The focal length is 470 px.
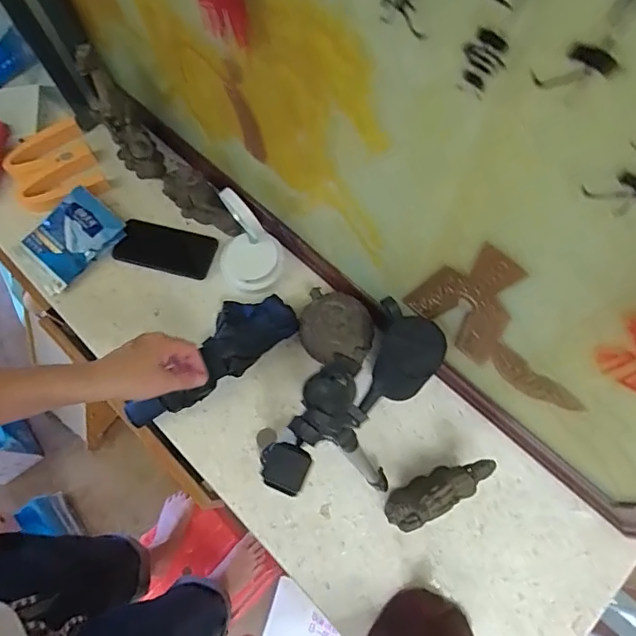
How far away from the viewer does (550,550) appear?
60.3 centimetres

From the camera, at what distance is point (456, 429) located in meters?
0.660

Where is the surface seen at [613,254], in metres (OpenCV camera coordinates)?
(0.188, -0.040, 0.299)

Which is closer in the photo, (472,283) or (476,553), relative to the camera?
(472,283)

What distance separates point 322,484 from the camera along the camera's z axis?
0.644 metres

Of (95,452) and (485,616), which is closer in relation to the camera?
(485,616)

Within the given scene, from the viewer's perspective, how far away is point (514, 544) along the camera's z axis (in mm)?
610

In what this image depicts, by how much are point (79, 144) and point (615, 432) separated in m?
0.898

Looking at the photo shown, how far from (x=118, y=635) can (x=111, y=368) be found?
17.66 inches

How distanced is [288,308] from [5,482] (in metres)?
1.432

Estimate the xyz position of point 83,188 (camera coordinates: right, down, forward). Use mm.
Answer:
(-389, -215, 782)

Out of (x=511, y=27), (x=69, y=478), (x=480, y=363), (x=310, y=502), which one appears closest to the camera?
(x=511, y=27)

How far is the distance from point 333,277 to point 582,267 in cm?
41.4

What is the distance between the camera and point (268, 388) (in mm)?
686

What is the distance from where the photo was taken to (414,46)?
0.306 meters

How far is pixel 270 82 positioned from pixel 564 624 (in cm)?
71.1

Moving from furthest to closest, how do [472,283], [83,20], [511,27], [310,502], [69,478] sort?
1. [69,478]
2. [83,20]
3. [310,502]
4. [472,283]
5. [511,27]

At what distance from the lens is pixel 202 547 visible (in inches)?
45.50

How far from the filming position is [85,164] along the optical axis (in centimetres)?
81.9

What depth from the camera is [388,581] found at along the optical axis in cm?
59.6

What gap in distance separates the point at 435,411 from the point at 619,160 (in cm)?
47.3

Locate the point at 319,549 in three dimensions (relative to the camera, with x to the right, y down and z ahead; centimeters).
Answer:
(0.1, 30.1, 61.4)

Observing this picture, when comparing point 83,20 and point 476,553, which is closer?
point 476,553
